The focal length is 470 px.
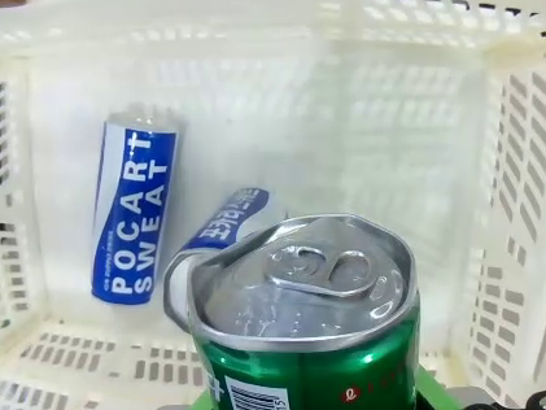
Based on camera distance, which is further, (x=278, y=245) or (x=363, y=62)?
(x=363, y=62)

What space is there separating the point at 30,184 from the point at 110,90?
11.1 cm

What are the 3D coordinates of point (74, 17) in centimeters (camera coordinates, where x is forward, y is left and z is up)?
(20.0, 9.5, 9.1)

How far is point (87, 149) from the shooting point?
0.355m

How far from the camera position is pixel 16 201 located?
0.354 meters

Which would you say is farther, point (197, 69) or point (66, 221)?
point (66, 221)

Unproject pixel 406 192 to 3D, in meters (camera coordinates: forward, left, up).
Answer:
(0.326, -0.095, 0.009)

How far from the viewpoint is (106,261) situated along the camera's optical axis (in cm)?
31.5

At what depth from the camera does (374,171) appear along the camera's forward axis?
0.326 metres

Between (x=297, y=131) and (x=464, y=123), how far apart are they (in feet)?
0.388

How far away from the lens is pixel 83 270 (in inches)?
14.99

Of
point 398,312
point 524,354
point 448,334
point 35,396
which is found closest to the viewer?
point 398,312

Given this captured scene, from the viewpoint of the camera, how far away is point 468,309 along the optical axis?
31.7 centimetres

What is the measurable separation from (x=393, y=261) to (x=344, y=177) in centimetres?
23.5

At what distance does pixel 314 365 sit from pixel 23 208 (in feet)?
1.166

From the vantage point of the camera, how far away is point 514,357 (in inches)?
8.46

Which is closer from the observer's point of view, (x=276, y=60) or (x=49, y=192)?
(x=276, y=60)

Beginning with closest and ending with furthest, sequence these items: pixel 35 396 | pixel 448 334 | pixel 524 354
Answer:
pixel 524 354
pixel 35 396
pixel 448 334

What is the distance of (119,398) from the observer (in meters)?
0.293

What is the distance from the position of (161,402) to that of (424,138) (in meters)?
0.257

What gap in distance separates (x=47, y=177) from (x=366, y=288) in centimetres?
34.6

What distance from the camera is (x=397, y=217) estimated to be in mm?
331

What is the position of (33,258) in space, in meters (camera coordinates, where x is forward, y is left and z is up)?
(0.375, 0.211, -0.044)
